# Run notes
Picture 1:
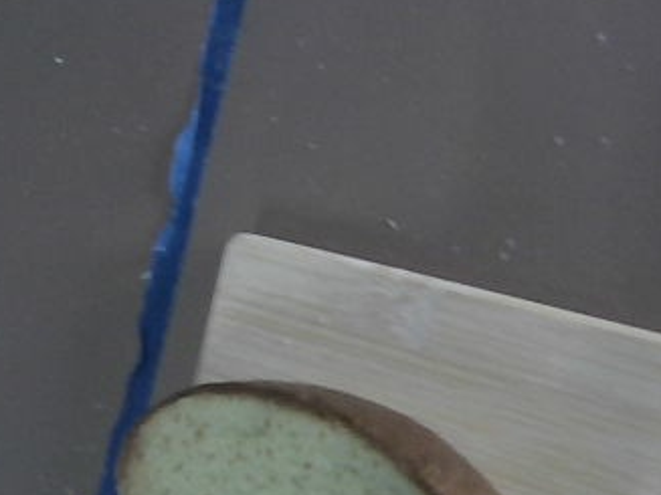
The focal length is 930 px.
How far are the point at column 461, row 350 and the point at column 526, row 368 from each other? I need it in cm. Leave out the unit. 1.6
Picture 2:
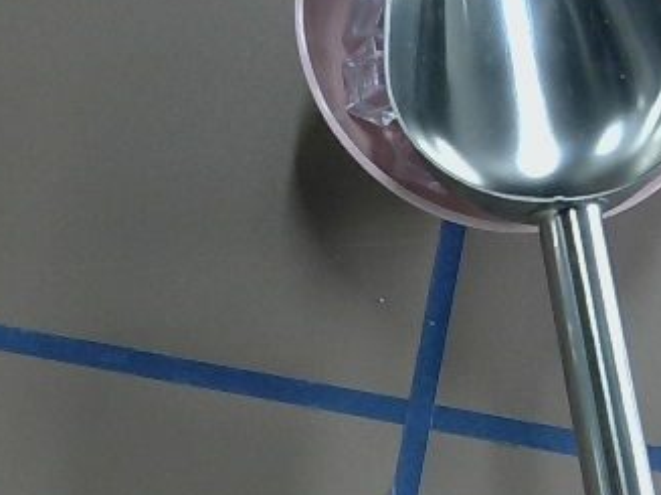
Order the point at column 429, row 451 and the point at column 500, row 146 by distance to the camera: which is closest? point at column 500, row 146
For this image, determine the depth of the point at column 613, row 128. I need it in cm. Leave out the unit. 28.7
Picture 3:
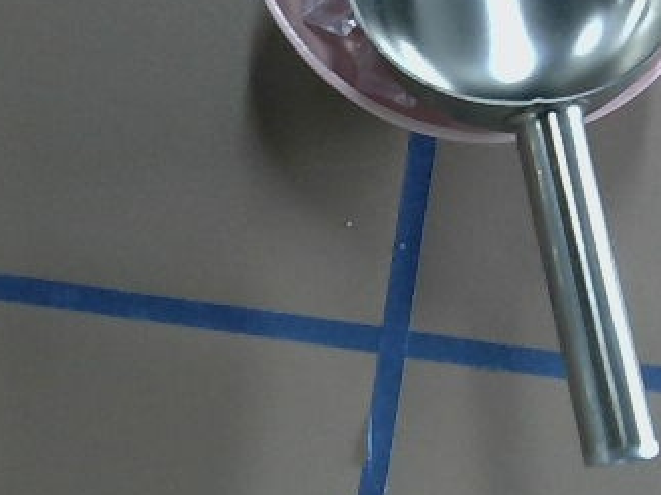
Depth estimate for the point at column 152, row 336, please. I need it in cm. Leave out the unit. 34.5
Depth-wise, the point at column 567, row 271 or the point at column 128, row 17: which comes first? point at column 567, row 271
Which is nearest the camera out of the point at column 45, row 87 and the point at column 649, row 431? point at column 649, row 431
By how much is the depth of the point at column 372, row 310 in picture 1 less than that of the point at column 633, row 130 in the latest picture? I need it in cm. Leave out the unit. 12.7
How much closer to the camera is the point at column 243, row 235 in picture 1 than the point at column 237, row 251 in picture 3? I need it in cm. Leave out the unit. 10.7
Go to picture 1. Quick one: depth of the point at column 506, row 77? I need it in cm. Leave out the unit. 22.8
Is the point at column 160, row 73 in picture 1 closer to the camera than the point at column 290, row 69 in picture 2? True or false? true
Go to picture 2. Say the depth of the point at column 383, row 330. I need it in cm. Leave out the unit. 36.7
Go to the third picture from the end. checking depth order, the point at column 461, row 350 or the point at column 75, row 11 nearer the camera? point at column 461, row 350
